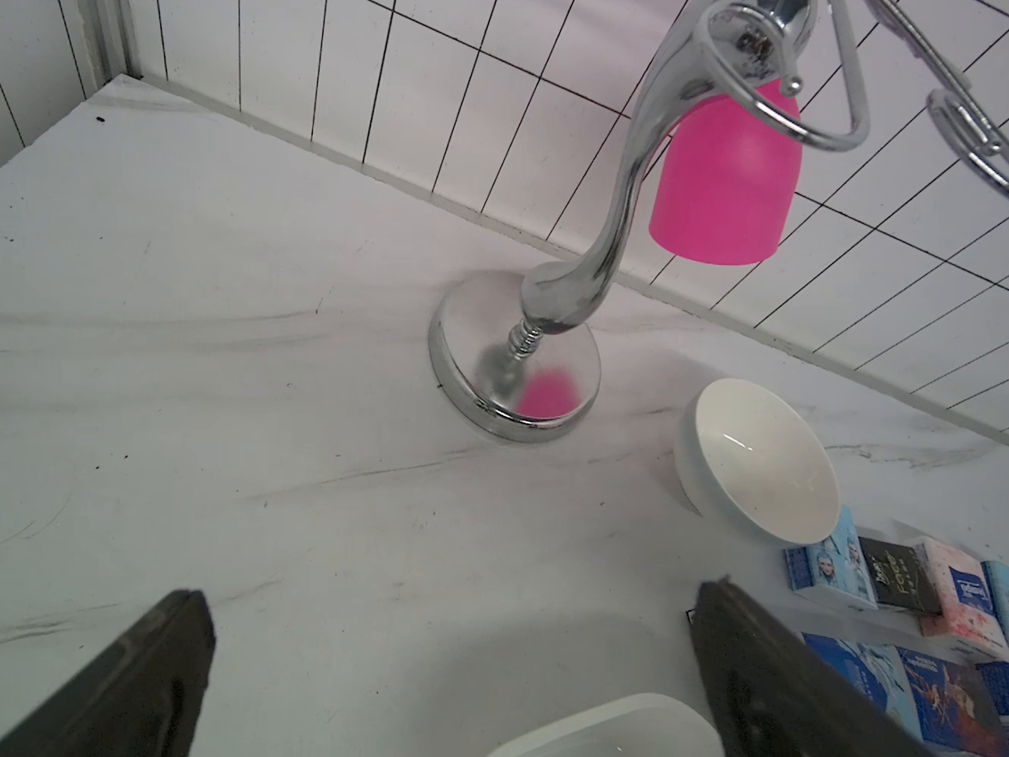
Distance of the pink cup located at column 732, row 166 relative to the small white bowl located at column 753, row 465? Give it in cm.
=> 24.3
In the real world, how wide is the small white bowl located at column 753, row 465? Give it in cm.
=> 12.3
